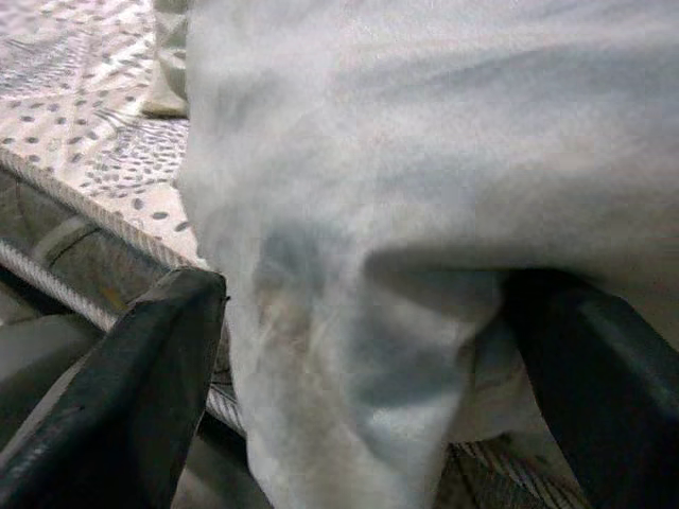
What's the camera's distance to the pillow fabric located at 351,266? 8.2 centimetres
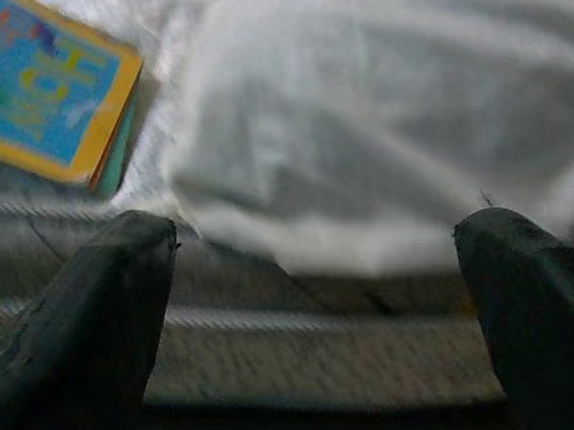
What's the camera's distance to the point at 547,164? 26.9 centimetres
